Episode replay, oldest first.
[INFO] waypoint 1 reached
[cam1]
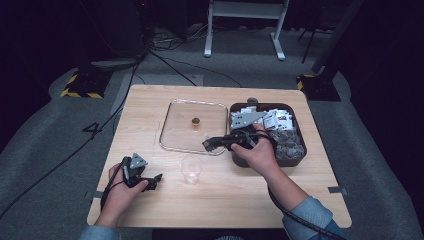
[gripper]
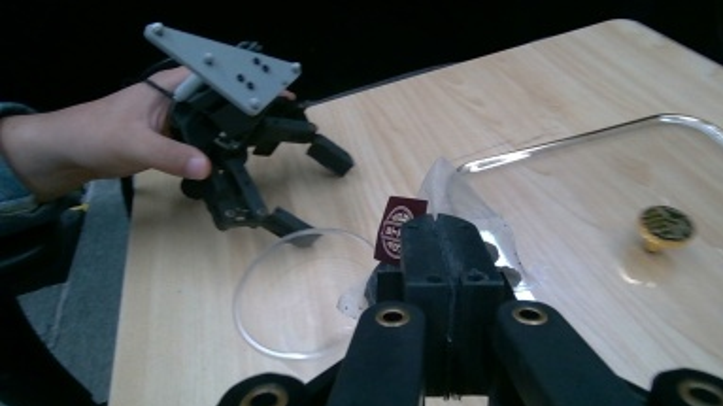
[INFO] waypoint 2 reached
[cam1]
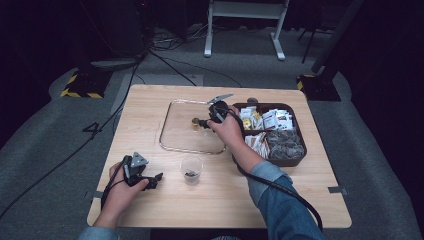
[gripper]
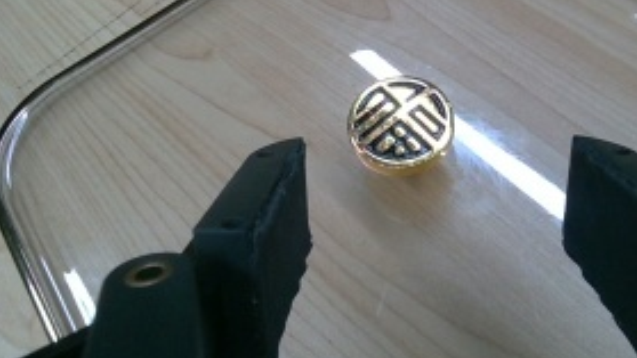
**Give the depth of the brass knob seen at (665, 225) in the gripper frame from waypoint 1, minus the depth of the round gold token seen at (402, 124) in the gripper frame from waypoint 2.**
114 mm

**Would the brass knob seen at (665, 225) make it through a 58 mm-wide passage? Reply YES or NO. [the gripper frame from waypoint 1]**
YES

